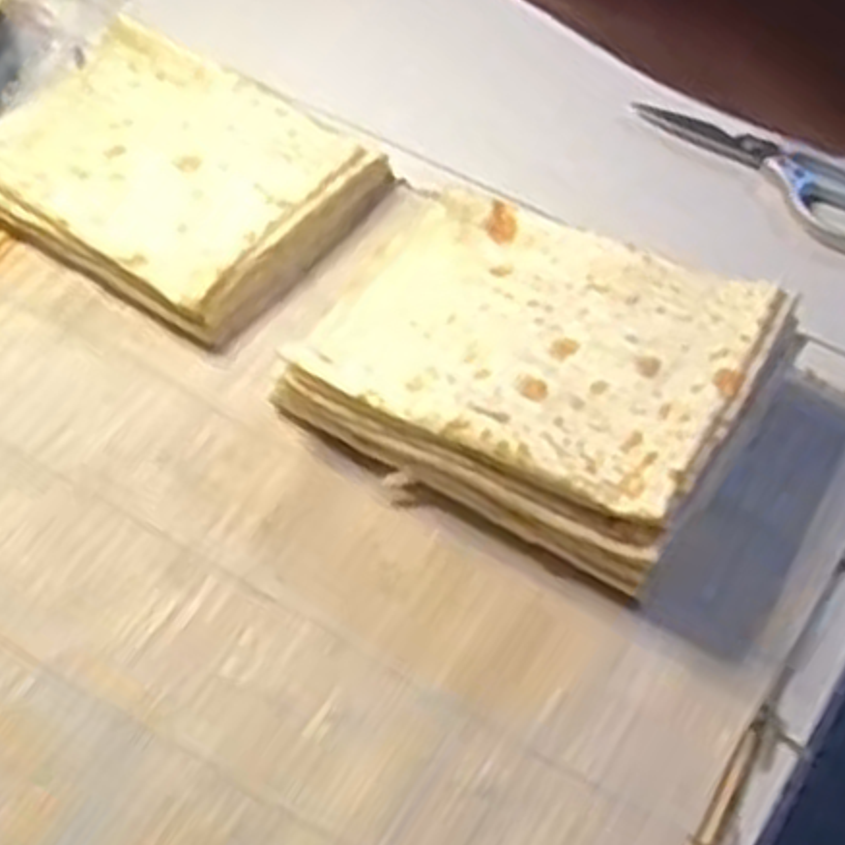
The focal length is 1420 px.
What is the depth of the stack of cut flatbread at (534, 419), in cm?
74.6
